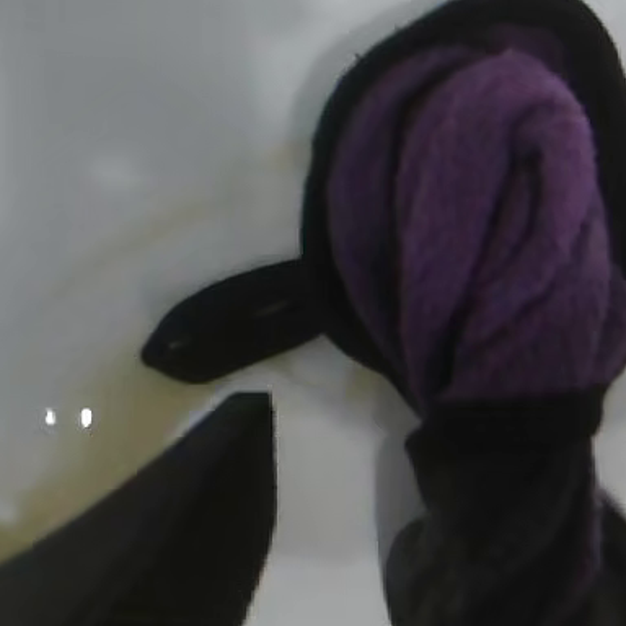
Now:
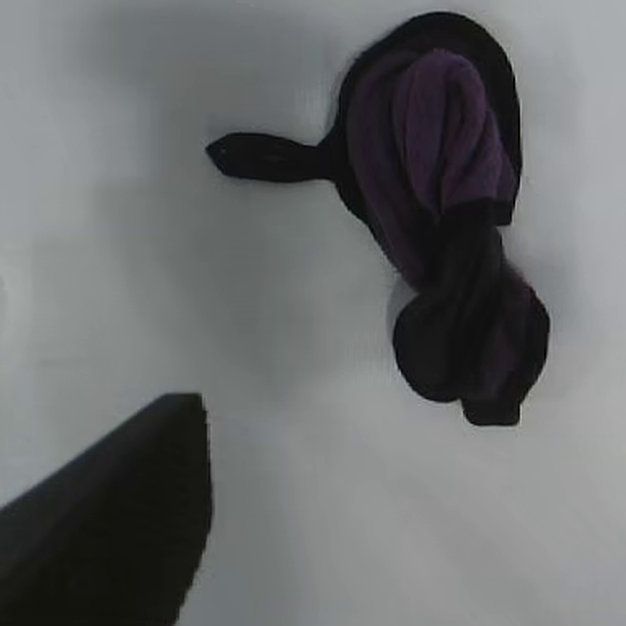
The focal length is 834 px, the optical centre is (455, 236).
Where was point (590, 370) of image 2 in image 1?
out of view
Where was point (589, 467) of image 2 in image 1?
out of view
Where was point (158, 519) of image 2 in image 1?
on the gripper
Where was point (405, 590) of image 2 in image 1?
out of view
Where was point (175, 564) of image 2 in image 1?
on the gripper
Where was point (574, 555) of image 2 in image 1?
out of view
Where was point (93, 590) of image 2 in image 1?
on the gripper
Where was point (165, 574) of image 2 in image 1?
on the gripper
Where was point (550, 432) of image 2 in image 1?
out of view
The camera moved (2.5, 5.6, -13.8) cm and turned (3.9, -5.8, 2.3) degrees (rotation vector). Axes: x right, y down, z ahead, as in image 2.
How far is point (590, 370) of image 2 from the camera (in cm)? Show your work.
Same point in image 1: out of view, so can't triangulate
Depth ≈ 29.0 cm
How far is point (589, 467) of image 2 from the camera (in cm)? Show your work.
Same point in image 1: out of view, so can't triangulate
Depth ≈ 28.9 cm
